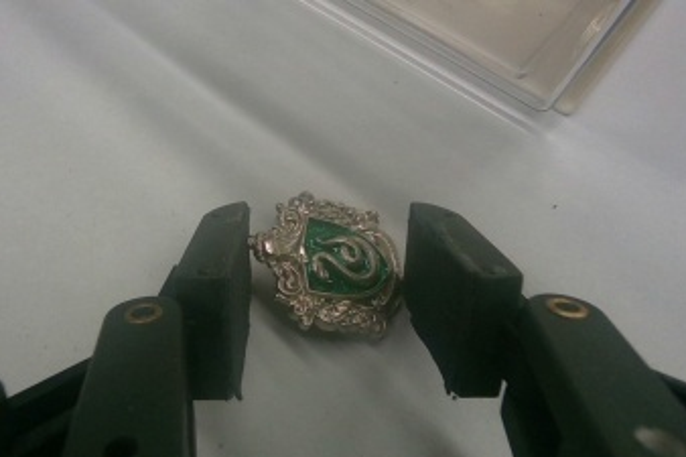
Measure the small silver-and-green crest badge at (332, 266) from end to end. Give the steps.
Real size ≈ 3.6 cm
Opposite edges: (296, 197), (368, 336)
Size in the image = √((368 - 296)² + (336 - 197)²) = 157 px
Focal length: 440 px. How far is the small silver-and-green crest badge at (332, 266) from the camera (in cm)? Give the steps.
Depth = focal length · real size / size in the image = 440 · 3.6 / 157 = 10.1 cm
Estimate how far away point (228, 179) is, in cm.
12.3
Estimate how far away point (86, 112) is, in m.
0.131
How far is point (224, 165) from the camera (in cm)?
12.5
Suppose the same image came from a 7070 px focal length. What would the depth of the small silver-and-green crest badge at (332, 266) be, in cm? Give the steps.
Depth = focal length · real size / size in the image = 7070 · 3.6 / 157 = 162.1 cm
